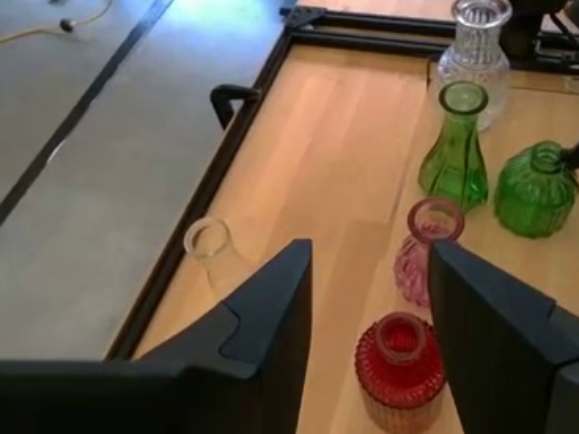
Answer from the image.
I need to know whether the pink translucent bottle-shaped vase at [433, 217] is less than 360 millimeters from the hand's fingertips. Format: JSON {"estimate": true}
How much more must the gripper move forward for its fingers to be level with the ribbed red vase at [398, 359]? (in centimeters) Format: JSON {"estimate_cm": 14.4}
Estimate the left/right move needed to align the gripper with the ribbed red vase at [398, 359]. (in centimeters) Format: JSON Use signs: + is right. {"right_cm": 3.5}
